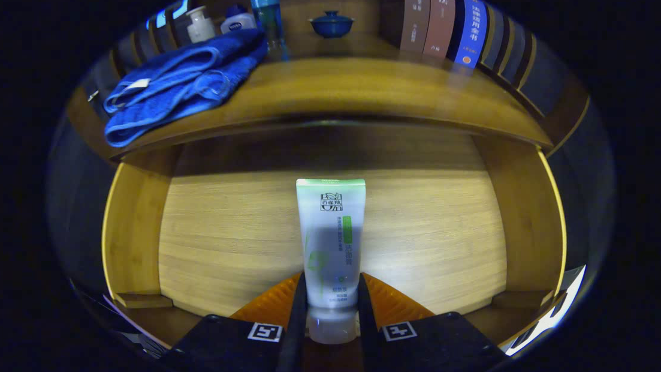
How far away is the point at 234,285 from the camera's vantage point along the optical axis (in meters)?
0.174

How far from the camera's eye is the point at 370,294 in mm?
97

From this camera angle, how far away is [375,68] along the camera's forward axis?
144 millimetres

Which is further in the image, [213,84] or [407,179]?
[407,179]

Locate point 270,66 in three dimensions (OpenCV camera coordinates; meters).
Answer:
(-0.062, -0.143, 0.160)

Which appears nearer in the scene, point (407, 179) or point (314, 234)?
point (314, 234)

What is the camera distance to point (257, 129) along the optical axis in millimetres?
118

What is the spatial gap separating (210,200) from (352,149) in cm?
19.8

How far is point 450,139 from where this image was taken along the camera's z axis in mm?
252

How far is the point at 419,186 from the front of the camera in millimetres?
221

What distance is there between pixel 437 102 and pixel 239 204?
0.234 metres

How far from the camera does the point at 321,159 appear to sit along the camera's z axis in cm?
24.0

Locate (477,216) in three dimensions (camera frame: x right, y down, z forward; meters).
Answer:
(0.190, 0.042, 0.198)

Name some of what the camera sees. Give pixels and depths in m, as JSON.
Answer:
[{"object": "white squeeze tube", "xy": [331, 243], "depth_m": 0.105}, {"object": "drawer", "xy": [215, 237], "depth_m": 0.199}, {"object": "worktop", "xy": [365, 93], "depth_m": 0.122}]

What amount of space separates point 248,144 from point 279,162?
0.204 feet

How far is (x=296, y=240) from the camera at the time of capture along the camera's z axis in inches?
7.80

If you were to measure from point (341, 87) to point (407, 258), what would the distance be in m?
0.193

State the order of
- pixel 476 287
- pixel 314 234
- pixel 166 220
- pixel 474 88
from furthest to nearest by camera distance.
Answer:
pixel 166 220, pixel 476 287, pixel 474 88, pixel 314 234
